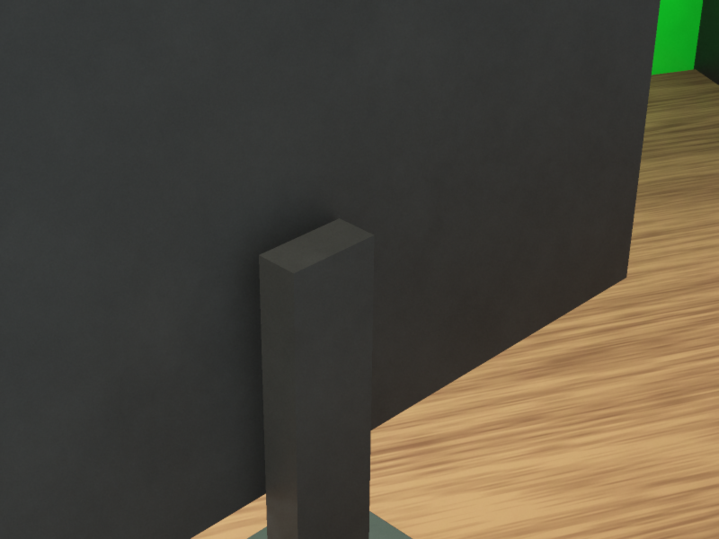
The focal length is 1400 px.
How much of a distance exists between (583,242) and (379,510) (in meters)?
0.23

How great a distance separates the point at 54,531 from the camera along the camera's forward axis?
0.65 meters

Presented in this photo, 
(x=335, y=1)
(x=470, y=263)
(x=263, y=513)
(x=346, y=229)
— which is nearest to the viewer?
(x=335, y=1)

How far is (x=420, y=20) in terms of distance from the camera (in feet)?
2.32

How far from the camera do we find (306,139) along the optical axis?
67.9 centimetres

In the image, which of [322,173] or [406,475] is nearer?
[322,173]

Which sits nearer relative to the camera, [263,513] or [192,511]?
[192,511]

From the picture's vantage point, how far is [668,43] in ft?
5.33

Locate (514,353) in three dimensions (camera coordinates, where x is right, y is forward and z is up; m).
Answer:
(0.124, 1.117, -0.067)

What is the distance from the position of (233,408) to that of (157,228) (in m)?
0.12

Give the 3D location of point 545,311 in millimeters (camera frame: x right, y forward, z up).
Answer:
(120, 901, -27)

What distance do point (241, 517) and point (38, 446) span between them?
33.4 centimetres

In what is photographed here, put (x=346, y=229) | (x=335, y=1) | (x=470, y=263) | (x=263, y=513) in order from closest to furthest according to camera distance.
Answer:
(x=335, y=1) → (x=346, y=229) → (x=470, y=263) → (x=263, y=513)

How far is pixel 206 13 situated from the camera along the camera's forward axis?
60.3 cm

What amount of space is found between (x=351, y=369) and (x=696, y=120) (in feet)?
2.95

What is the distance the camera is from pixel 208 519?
2.398 ft

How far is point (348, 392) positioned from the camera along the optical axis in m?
0.73

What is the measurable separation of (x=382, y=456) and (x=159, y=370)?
36.4 centimetres

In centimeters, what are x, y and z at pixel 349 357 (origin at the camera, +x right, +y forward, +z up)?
(-0.5, 72.2, -4.5)

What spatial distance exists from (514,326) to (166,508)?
27.7cm

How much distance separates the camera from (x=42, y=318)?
0.60 m

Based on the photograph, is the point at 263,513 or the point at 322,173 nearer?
the point at 322,173

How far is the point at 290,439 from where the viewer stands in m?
0.72
